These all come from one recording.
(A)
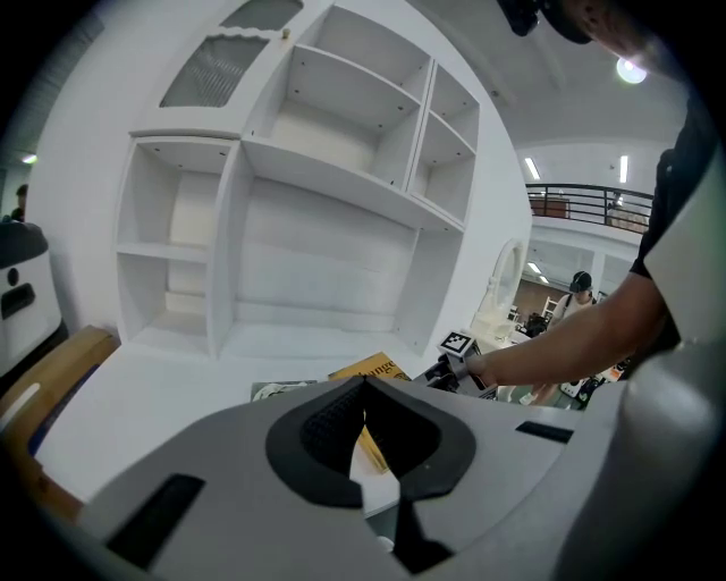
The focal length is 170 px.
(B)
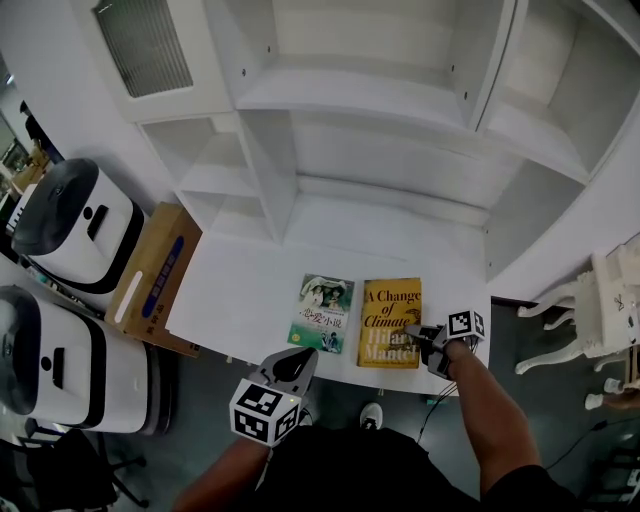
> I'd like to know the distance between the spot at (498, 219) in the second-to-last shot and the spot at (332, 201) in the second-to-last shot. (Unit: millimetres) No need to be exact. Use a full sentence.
A straight line from the spot at (498, 219) in the second-to-last shot to the spot at (332, 201) in the second-to-last shot would be 1244 mm long.
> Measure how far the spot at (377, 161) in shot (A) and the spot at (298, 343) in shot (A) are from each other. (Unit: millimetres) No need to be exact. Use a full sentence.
As the crow flies, the spot at (377, 161) in shot (A) to the spot at (298, 343) in shot (A) is 702 mm.
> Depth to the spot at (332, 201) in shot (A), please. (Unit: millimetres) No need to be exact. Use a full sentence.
The spot at (332, 201) in shot (A) has a depth from the camera of 574 mm.
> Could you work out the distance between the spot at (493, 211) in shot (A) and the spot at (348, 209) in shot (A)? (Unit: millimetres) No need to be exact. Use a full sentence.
Measured in 3D, the distance from the spot at (493, 211) in shot (A) to the spot at (348, 209) in shot (A) is 1073 mm.
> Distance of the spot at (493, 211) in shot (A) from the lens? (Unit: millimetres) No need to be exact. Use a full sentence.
The z-distance from the camera to the spot at (493, 211) in shot (A) is 975 mm.
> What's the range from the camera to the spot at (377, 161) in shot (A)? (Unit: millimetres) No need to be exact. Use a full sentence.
The spot at (377, 161) in shot (A) lies at roughly 543 mm from the camera.
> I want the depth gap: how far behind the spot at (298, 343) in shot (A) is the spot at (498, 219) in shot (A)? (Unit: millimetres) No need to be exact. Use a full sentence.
The spot at (498, 219) in shot (A) is more remote from the camera than the spot at (298, 343) in shot (A) by 512 mm.
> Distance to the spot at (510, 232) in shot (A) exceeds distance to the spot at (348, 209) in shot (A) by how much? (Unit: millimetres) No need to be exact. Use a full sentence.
How much farther the spot at (510, 232) in shot (A) is than the spot at (348, 209) in shot (A) from the camera: 579 mm.
